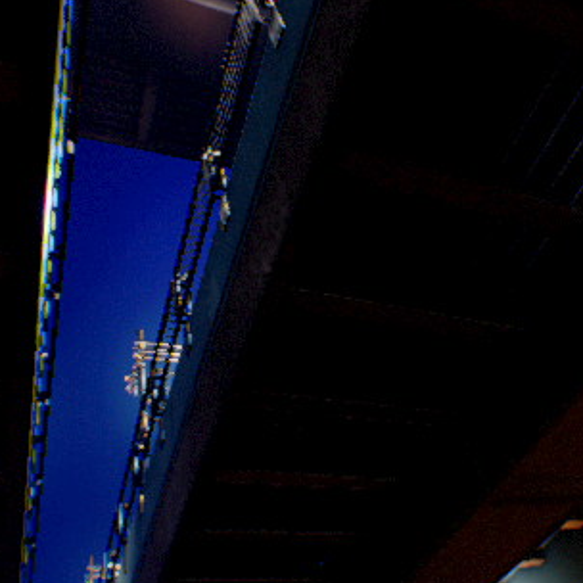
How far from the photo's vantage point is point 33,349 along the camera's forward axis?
6.72m

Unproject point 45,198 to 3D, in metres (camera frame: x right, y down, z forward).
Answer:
(-2.08, -0.77, 5.60)

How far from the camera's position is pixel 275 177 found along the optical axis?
6854mm

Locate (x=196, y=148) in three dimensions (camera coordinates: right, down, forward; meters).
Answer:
(-3.24, -4.99, 22.80)

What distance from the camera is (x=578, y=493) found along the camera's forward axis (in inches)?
337

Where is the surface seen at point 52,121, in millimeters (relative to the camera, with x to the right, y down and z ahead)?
(-1844, -1310, 5175)

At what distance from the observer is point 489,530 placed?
8.76 metres

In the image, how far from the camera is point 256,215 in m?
7.41

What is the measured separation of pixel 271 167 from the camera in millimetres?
7026

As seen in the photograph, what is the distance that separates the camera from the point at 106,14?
17721 millimetres

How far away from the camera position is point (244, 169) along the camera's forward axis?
798cm

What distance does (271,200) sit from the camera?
272 inches
